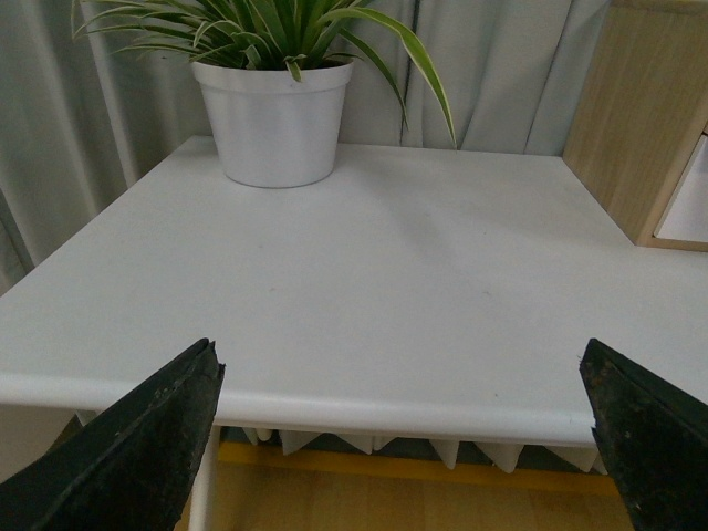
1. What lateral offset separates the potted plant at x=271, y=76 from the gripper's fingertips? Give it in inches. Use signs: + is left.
+3.5
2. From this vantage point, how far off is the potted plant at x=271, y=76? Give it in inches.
17.0
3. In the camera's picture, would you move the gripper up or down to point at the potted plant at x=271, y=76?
up
